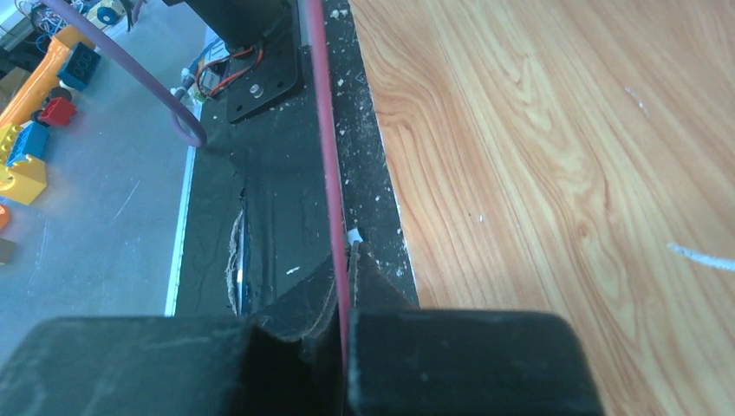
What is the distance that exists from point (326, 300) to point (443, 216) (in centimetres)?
10.6

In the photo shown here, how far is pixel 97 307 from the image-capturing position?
276mm

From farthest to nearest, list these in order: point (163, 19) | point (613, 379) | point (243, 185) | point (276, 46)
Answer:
point (163, 19) > point (276, 46) > point (243, 185) > point (613, 379)

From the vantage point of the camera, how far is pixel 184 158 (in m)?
0.310

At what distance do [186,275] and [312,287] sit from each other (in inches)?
7.06

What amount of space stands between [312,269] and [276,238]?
3.5 centimetres

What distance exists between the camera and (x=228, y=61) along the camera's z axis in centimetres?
34.0

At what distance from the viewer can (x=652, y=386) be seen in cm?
11.9

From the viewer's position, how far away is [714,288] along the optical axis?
0.122 meters

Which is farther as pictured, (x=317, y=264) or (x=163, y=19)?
(x=163, y=19)

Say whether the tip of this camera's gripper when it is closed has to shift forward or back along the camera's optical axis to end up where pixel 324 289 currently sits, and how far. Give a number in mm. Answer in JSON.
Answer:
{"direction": "back", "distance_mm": 55}

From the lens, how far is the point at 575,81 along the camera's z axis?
179 millimetres

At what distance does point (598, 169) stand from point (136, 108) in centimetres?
43.9

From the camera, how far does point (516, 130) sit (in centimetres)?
18.2

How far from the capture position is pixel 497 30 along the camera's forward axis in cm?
21.6

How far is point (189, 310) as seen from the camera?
0.745 ft

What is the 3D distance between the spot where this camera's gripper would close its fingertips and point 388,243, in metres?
0.058

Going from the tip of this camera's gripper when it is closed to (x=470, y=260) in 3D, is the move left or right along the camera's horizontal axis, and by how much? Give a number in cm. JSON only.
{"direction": "right", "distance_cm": 5.3}

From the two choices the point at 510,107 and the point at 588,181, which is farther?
the point at 510,107

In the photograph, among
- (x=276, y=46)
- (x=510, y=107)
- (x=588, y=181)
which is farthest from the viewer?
(x=276, y=46)

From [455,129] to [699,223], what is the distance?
109mm

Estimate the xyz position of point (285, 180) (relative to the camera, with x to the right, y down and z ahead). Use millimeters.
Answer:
(-50, -16, 241)

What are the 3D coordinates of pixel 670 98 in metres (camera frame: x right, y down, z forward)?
(0.129, -0.045, 0.155)

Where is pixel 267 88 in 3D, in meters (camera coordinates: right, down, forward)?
(-0.075, -0.091, 0.287)

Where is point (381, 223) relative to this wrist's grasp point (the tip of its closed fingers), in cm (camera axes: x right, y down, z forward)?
(1.6, -0.8, 6.3)

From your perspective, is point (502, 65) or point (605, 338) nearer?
point (605, 338)

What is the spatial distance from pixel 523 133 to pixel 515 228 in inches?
1.96
